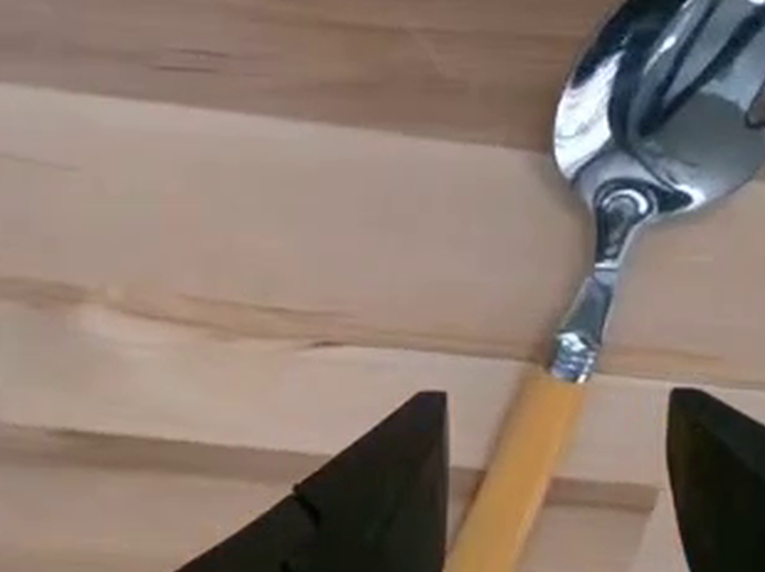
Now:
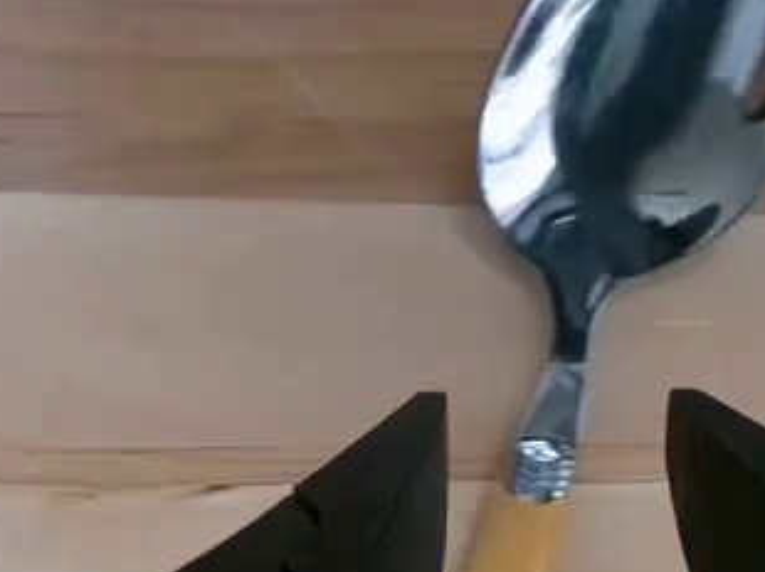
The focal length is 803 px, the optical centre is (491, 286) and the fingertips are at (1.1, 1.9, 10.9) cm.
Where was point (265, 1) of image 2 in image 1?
out of view
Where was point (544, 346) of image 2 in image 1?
[585, 264]
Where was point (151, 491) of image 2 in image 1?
[277, 341]
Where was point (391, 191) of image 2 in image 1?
[486, 135]
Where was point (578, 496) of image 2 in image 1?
[598, 382]
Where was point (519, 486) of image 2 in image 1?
[554, 366]
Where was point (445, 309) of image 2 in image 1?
[513, 227]
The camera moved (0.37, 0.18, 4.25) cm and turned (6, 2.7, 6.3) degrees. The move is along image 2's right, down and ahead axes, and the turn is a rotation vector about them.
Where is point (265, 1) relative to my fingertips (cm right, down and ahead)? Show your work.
Match in image 1: out of view, so can't triangulate
Depth by eye ≈ 10.7 cm
Right of the camera = (x − centre x) × depth ÷ focal length = (265 − 491) × 10.7 ÷ 803 = -3.0 cm
Down from the camera = (y − centre y) × depth ÷ focal length = (1 − 286) × 10.7 ÷ 803 = -3.8 cm
Offset = (right, down, depth) − fingertips = (-3.0, -3.8, 10.7) − (1.1, 1.9, 10.9) = (-4.1, -5.7, -0.2) cm
Between the fingers? no
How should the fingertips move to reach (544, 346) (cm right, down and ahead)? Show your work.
Match in image 1: (585, 264)
Lens distortion: small
Without the rotation = (585, 264) rotated by (-6, -2.7, -6.3) degrees = (549, 340)
Disparity in y = 340 − 346 = -6 px, too small to triangulate
Depth by eye ≈ 13.8 cm
Right of the camera = (x − centre x) × depth ÷ focal length = (544 − 491) × 13.8 ÷ 803 = 0.9 cm
Down from the camera = (y − centre y) × depth ÷ focal length = (346 − 286) × 13.8 ÷ 803 = 1.0 cm
Offset = (right, down, depth) − fingertips = (0.9, 1.0, 13.8) − (1.1, 1.9, 10.9) = (-0.2, -0.9, 2.9) cm
Between the fingers? no
